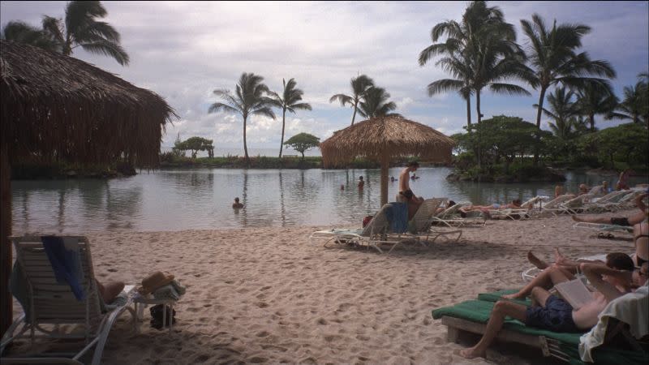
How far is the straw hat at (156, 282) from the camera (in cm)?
328.9
